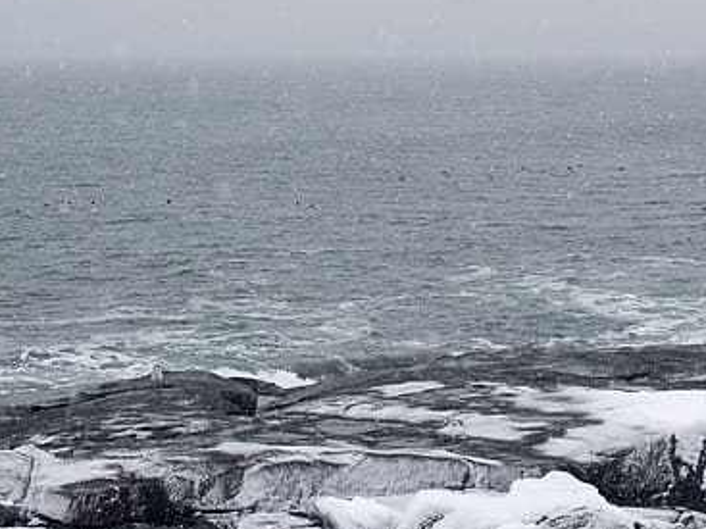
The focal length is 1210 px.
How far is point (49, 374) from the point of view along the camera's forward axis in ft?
116

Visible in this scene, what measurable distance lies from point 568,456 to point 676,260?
3177 centimetres

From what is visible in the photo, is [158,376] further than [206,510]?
Yes

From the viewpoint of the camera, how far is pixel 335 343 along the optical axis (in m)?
38.0

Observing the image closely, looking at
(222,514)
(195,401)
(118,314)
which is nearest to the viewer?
(222,514)

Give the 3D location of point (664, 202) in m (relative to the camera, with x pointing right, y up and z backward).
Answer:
(17.37, 3.42, -66.60)

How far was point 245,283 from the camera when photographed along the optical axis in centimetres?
4725

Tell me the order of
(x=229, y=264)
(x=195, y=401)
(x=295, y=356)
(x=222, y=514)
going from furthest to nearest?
(x=229, y=264) > (x=295, y=356) > (x=195, y=401) > (x=222, y=514)

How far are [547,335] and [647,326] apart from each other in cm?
333

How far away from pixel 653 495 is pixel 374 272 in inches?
1184

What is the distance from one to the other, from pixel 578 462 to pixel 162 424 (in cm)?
777

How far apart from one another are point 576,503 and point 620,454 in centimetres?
335

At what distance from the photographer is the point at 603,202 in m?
66.9

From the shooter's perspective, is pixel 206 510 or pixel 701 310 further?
pixel 701 310

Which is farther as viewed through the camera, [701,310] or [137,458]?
[701,310]

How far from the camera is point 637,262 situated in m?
49.5

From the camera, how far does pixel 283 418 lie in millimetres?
22904

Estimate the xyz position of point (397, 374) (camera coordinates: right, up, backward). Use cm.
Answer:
(97, -236, -2627)

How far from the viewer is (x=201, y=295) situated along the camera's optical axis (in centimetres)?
4541

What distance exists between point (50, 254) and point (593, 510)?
1585 inches

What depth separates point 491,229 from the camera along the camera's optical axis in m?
58.7

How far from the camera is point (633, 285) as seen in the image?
44.8m

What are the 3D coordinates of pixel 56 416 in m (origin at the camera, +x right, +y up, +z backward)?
(-5.79, -2.97, -24.34)
